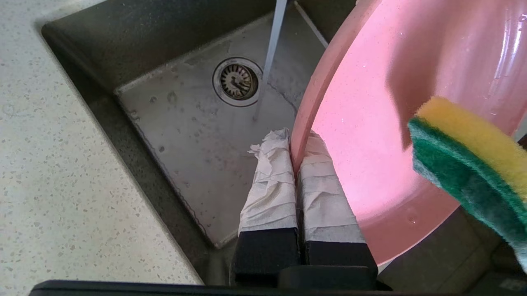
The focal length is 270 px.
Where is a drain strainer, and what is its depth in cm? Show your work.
Position in the image: (236, 77)
Edges: (213, 77), (258, 85)
Size in pixels = √((258 - 213)² + (85 - 77)²) = 46 px
Physical size ≈ 9.7 cm
Distance = focal length · physical size / size in pixels = 270 · 9.7 / 46 = 56.9 cm
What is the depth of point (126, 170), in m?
0.299
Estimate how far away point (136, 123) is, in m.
0.503
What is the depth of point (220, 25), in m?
0.549
